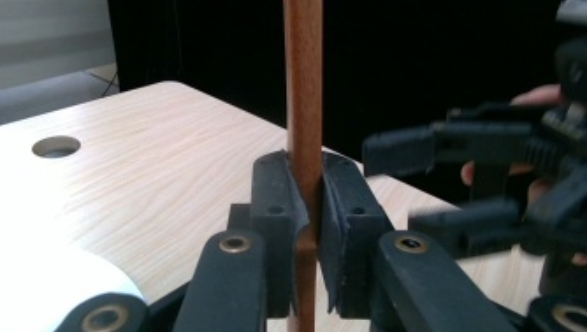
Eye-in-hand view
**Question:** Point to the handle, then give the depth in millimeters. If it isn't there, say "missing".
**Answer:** (301,125), 90 mm

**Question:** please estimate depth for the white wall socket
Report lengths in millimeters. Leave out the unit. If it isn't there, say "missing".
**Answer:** missing

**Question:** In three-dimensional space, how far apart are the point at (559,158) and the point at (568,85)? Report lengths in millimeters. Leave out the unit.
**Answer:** 41

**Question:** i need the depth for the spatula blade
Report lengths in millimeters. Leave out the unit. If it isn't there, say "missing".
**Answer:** missing

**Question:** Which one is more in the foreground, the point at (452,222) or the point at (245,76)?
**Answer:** point at (452,222)

